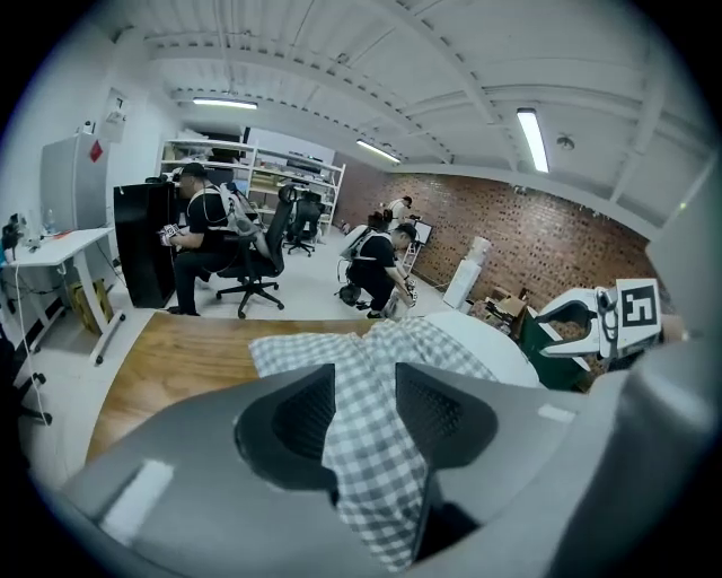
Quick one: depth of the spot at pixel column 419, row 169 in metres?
The camera is separated from the spot at pixel column 419, row 169 by 3.69 metres.
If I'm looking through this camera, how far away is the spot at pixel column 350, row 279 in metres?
The spot at pixel column 350, row 279 is at a depth of 1.80 metres.
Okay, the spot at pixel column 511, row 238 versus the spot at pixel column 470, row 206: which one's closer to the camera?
From the camera's viewpoint, the closer of the spot at pixel column 511, row 238 and the spot at pixel column 470, row 206 is the spot at pixel column 511, row 238.
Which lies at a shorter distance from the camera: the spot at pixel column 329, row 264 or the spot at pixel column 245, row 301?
In the comparison between the spot at pixel column 329, row 264 and the spot at pixel column 245, row 301, the closer to the camera is the spot at pixel column 245, row 301.
